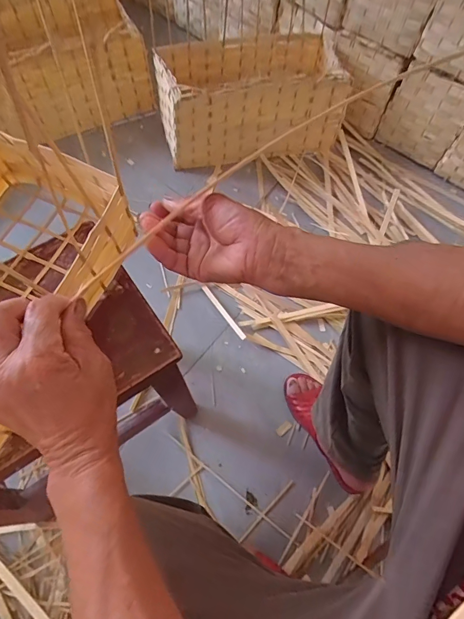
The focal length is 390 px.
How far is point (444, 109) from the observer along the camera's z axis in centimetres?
87.9

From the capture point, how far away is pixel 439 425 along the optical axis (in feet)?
1.097

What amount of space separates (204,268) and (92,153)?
83.1 centimetres

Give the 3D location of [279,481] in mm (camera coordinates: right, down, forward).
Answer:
(88, 317, 722)

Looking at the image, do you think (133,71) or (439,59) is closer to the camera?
(439,59)

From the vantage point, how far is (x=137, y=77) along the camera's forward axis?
103.6cm

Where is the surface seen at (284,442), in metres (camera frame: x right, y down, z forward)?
(0.100, 0.254, 0.748)

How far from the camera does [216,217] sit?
1.134 feet

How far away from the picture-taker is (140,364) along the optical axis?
1.367ft

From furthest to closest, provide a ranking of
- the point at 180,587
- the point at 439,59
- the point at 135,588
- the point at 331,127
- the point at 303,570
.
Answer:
the point at 331,127 > the point at 439,59 > the point at 303,570 > the point at 180,587 > the point at 135,588

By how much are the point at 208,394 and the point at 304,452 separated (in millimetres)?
214

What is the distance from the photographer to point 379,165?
102.9 cm

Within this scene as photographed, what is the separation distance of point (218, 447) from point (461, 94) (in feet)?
2.908

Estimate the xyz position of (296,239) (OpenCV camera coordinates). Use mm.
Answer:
(55, -60, 333)

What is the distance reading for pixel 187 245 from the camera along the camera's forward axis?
38.4cm

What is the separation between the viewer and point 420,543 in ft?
1.035

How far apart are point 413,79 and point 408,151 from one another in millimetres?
178

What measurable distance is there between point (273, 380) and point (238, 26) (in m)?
1.079

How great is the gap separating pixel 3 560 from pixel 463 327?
752 millimetres

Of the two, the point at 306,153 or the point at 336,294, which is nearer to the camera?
the point at 336,294

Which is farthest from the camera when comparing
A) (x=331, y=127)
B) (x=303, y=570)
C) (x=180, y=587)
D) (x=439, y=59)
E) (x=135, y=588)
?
(x=331, y=127)

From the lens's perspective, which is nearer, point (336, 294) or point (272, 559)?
point (336, 294)

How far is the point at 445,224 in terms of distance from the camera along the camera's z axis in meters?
0.954
